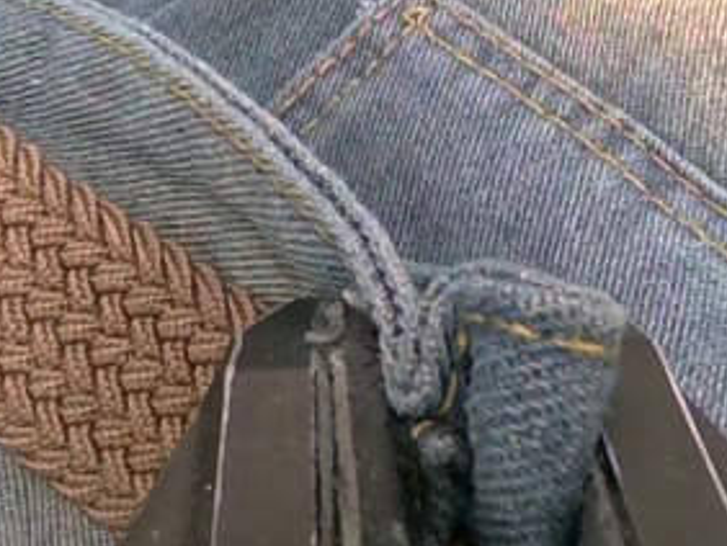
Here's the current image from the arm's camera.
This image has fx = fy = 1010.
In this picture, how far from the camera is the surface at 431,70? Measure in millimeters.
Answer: Roughly 140 mm.
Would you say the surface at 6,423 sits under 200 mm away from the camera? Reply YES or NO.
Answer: YES
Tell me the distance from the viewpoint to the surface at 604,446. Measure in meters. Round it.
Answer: Maybe 0.07 m.
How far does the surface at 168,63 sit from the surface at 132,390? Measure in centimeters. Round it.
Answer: I'd say 3 cm.
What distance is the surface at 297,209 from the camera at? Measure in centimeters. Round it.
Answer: About 9 cm.
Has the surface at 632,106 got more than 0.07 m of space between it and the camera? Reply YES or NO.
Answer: YES
